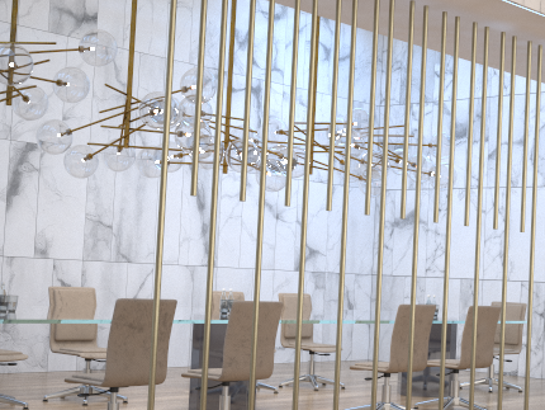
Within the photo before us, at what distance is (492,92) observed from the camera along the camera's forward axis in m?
15.2

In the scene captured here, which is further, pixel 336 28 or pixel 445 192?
pixel 445 192

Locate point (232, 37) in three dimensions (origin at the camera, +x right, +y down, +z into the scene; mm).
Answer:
(-341, -1462, 9934)

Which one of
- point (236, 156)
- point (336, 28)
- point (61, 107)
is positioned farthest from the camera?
point (61, 107)

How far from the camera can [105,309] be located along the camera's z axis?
9.68m

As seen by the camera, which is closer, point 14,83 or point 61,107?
point 14,83

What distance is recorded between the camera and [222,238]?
1450 centimetres

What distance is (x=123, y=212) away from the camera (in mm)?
13450

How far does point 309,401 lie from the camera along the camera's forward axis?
1069cm

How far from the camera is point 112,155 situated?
31.5 ft

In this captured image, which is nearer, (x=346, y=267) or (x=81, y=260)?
(x=81, y=260)

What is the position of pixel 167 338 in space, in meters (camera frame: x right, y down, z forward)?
(-0.70, 0.90, 7.72)

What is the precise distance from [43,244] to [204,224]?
231 centimetres

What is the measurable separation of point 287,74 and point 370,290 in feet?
11.4

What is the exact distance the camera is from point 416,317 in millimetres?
9482

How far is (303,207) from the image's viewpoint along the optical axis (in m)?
4.55

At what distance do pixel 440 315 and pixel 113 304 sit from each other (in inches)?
154

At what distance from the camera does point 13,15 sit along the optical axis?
8474mm

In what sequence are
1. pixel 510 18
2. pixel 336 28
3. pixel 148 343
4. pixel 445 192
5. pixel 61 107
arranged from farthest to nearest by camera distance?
pixel 445 192, pixel 61 107, pixel 148 343, pixel 510 18, pixel 336 28

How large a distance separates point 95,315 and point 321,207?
7697 mm

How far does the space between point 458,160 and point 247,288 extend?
3.45m

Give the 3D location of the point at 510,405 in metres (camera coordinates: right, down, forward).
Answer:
(2.36, 1.99, 10.97)

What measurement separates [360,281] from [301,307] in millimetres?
11869
